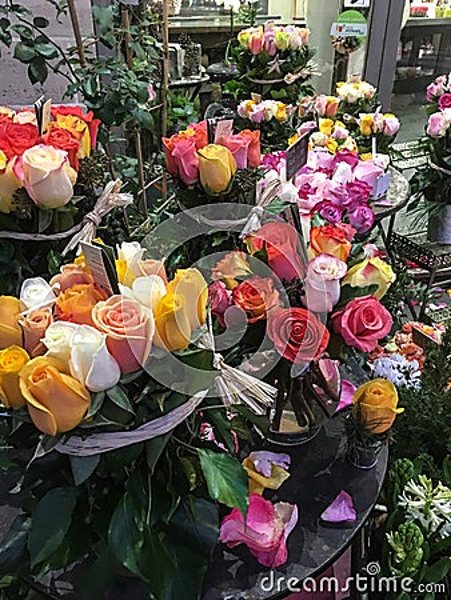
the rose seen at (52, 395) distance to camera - 86 cm.
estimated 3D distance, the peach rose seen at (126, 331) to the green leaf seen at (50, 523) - 19 cm.
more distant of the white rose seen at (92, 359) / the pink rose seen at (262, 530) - The pink rose.
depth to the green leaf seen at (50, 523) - 90 cm.
